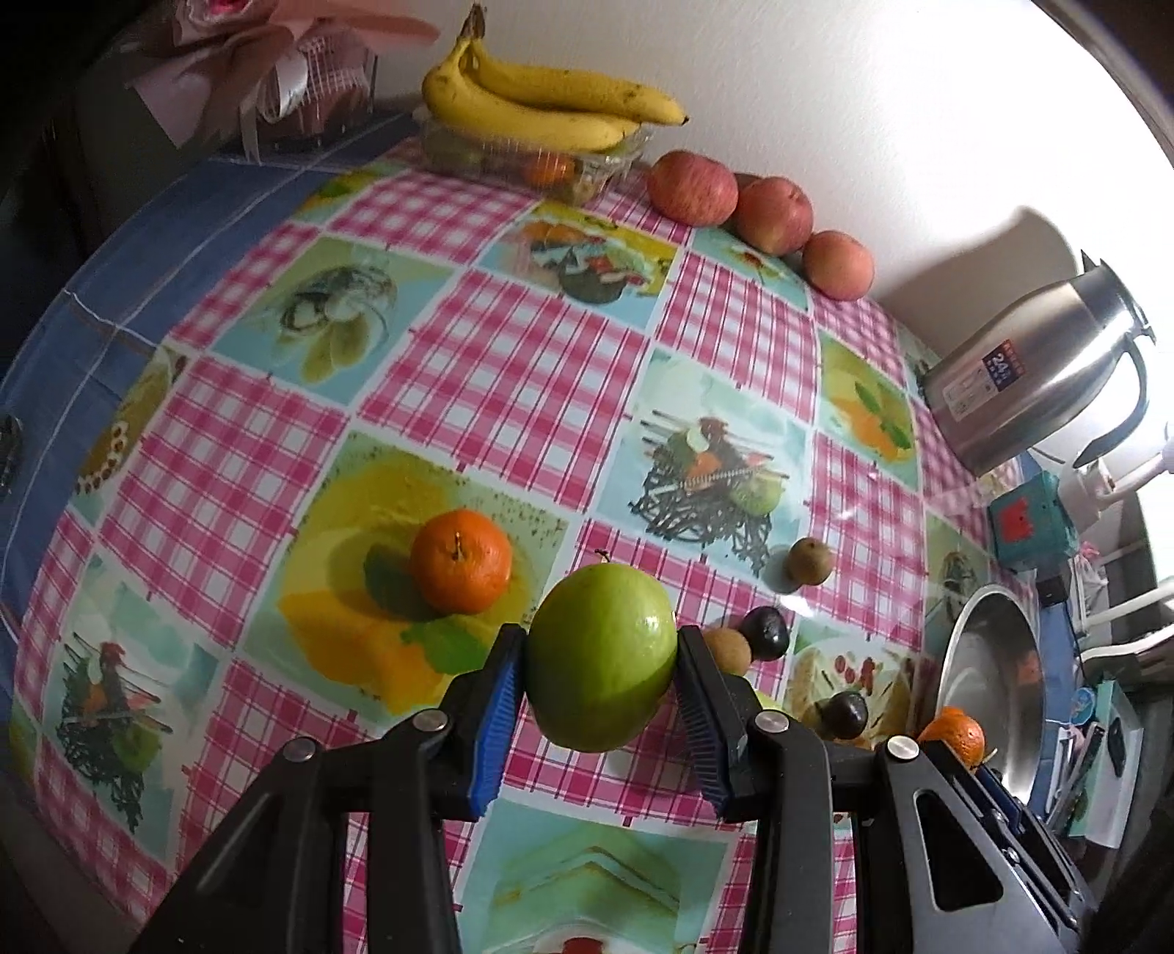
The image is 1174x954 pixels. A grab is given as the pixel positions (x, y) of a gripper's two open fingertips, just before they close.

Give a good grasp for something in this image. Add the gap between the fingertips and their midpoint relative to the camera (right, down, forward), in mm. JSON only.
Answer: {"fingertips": [[787, 524], [816, 605]], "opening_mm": 46, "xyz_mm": [110, 25, 220]}

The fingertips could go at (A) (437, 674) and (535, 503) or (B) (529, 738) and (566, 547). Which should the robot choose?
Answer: A

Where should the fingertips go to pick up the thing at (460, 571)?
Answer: [[387, 573], [535, 565]]

